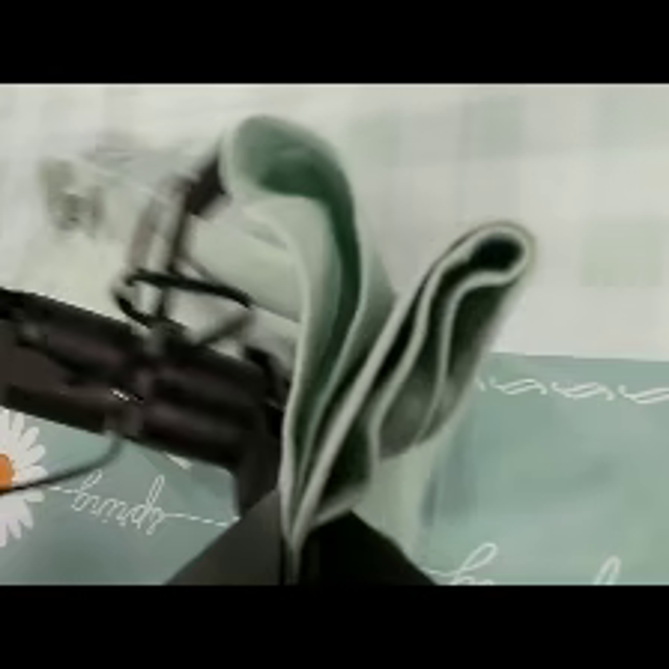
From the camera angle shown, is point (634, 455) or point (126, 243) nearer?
point (634, 455)

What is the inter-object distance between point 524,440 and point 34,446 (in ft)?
1.36

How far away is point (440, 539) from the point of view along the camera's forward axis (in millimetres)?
416

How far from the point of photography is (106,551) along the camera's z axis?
548mm

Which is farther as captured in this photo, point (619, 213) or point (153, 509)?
point (153, 509)

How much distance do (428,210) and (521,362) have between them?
0.376 ft

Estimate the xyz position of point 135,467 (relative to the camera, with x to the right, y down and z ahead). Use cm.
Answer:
(-12.2, 7.6, 54.1)

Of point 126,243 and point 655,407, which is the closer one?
point 655,407

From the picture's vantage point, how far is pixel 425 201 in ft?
1.44

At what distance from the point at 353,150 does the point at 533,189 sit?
0.409 feet

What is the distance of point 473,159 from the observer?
0.43 meters

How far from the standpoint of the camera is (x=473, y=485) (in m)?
0.41

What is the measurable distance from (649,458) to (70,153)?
515mm

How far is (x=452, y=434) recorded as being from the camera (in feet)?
1.38

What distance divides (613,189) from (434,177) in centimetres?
10.6

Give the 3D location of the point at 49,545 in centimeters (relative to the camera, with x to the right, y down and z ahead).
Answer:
(-20.4, 14.7, 57.9)

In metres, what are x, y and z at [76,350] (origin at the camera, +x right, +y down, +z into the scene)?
(-0.110, -0.011, 0.352)

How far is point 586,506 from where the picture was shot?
37.7 cm

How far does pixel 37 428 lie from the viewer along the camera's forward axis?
60.1 centimetres

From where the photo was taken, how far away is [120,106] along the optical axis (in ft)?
1.89

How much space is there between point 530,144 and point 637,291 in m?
0.11
